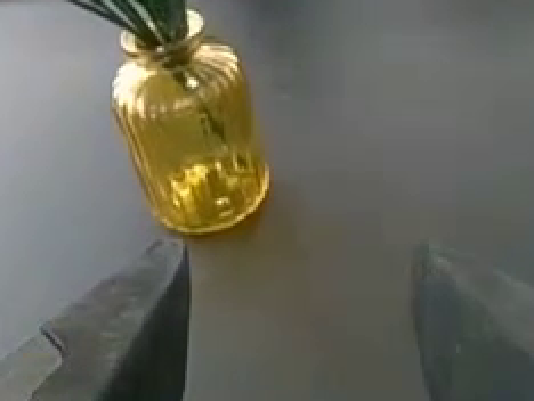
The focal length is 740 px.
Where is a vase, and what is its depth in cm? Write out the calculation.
Pixel: (179, 89)
Opposite edges: (129, 148), (249, 105)
Apparent size = sqrt((249 - 129)**2 + (148 - 105)**2) = 127 px
Actual size ~ 5.6 cm
Depth = focal length * actual size / apparent size = 740 * 5.6 / 127 = 32.6 cm
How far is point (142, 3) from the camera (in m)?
0.28
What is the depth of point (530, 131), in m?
0.36
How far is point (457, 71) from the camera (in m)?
0.41
